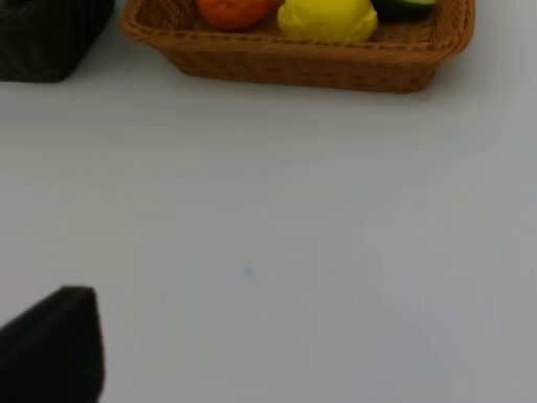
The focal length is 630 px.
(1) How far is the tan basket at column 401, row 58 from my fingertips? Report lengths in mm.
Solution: Approximately 386 mm.
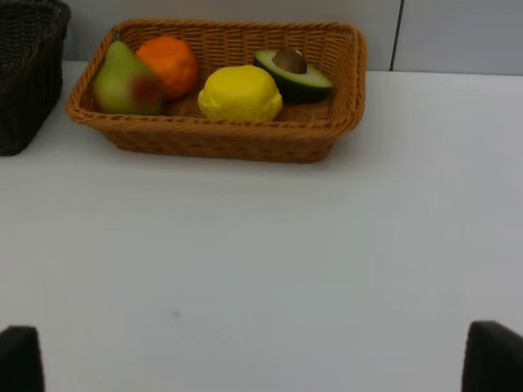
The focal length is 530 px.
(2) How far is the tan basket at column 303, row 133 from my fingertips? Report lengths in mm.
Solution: Approximately 386 mm.
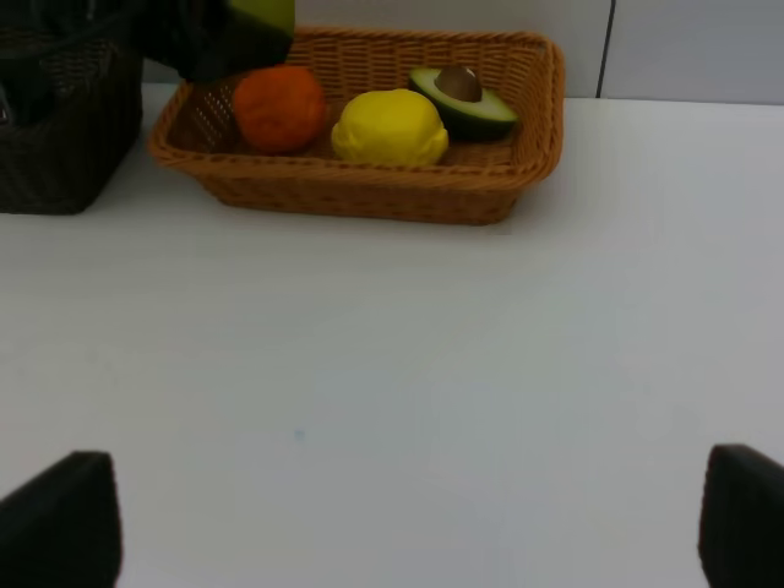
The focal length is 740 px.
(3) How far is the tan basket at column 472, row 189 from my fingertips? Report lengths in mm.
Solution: Approximately 387 mm.
